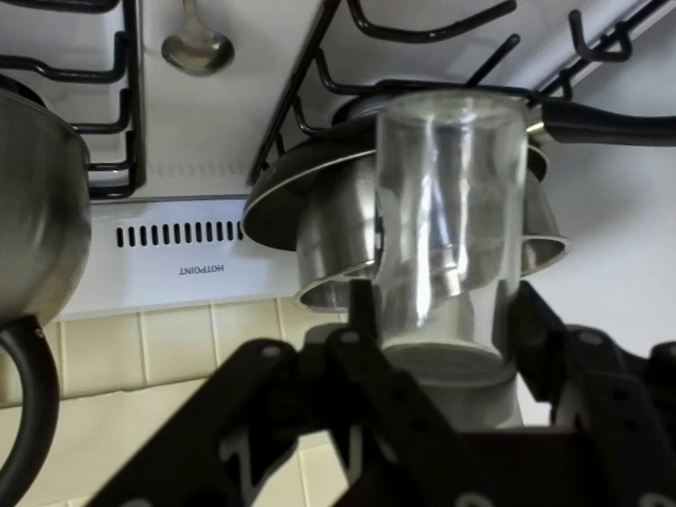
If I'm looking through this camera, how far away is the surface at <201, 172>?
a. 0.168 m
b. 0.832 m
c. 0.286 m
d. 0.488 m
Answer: d.
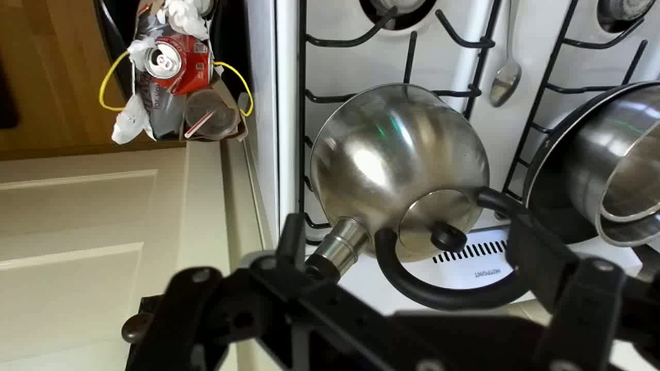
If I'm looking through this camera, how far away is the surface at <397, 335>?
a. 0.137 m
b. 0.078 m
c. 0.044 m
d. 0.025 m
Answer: b.
